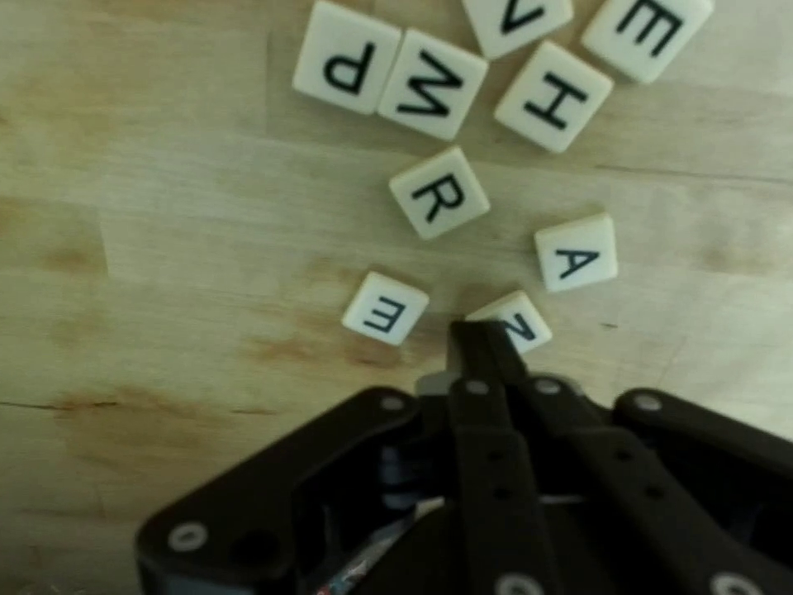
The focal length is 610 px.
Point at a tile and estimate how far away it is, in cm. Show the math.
Pixel: (349, 46)
Opposite edges: (303, 44), (389, 72)
Apparent span = √((389 − 303)² + (72 − 44)²) = 90 px
True span ≈ 1.9 cm
Distance = focal length × true span ÷ apparent span = 610 × 1.9 ÷ 90 = 12.9 cm
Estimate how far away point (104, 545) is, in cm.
24.9
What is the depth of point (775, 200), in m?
0.150
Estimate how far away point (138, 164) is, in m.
0.147
